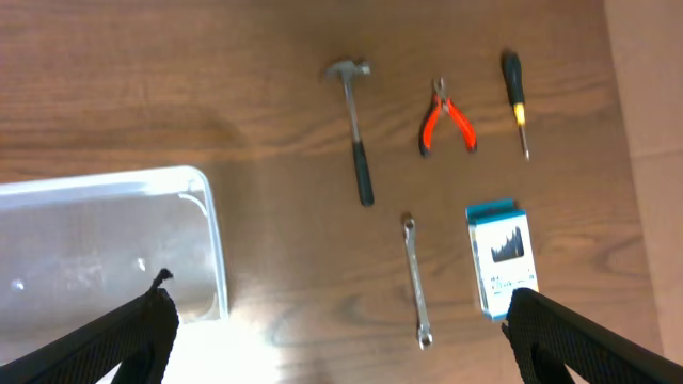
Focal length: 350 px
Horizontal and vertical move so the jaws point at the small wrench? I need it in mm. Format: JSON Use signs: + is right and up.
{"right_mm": 111, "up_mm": -289}
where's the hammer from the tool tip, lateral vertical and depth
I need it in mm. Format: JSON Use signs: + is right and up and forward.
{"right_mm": 6, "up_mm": 29, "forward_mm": 393}
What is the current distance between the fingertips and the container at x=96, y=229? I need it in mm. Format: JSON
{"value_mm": 390}
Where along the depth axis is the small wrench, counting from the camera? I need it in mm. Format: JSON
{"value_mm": 446}
